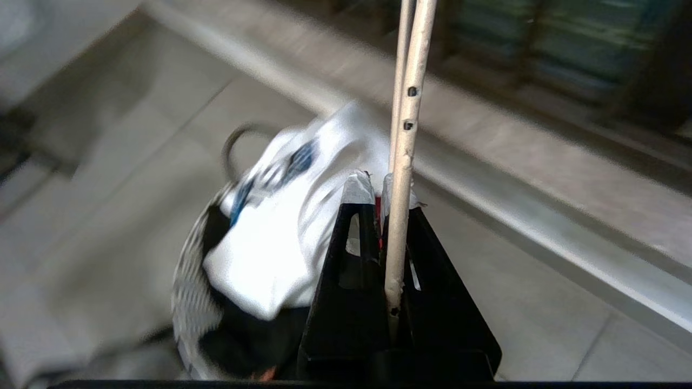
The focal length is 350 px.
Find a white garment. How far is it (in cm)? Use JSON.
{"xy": [263, 265], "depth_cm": 40.6}
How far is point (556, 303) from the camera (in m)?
0.68
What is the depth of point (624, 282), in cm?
59.0
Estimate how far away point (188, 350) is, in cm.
46.6
